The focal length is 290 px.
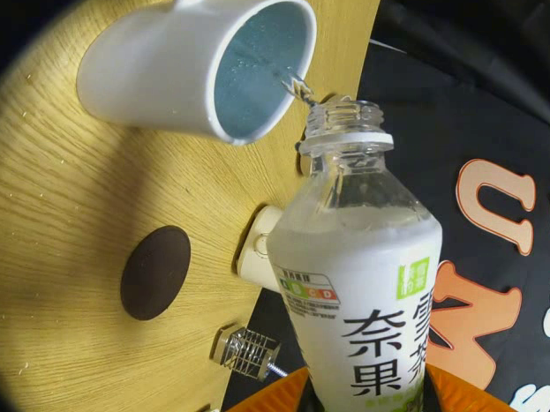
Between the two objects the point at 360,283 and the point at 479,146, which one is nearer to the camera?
the point at 360,283

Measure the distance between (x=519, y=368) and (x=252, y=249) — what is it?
30.91 inches

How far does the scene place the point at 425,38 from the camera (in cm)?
74.1

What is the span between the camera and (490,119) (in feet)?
2.471

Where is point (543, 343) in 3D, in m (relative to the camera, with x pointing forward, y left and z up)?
(0.459, -0.731, -0.441)

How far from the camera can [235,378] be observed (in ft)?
1.871

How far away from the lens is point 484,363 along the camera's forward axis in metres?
0.465

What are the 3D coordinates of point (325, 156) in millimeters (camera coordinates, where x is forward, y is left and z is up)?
(88, -15, 18)

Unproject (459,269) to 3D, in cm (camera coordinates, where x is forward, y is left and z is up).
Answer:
(57.0, -43.3, -16.9)

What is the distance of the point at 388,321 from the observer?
0.072m

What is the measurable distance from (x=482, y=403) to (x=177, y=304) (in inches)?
12.60

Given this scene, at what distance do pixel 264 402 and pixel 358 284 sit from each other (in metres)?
0.079

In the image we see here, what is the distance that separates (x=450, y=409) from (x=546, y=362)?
2.953 ft

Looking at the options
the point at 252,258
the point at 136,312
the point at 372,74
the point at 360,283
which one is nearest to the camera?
the point at 360,283

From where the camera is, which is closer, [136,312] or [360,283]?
[360,283]

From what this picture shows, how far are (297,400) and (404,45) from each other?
111.9cm

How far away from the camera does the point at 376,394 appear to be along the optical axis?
0.259 ft

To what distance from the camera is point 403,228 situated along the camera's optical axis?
0.069 m

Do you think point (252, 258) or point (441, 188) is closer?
point (252, 258)

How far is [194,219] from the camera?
0.303m

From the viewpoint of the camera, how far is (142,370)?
9.98 inches

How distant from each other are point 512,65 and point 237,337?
1.198m

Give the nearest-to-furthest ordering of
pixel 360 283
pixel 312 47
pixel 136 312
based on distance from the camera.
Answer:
pixel 360 283, pixel 312 47, pixel 136 312
